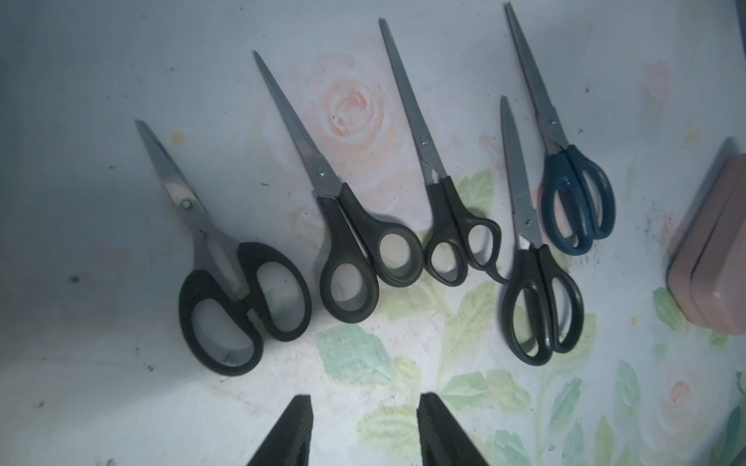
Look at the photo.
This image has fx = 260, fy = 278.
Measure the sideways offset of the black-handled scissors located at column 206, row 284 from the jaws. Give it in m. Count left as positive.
0.075
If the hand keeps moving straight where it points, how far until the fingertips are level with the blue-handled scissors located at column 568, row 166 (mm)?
123
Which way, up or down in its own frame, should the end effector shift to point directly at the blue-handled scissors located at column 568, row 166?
up
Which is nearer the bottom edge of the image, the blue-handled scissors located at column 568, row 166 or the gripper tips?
The gripper tips.
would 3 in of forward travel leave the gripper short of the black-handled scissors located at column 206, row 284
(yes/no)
No.
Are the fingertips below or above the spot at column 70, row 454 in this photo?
Above.
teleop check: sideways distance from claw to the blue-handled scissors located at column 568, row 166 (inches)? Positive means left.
-5.6
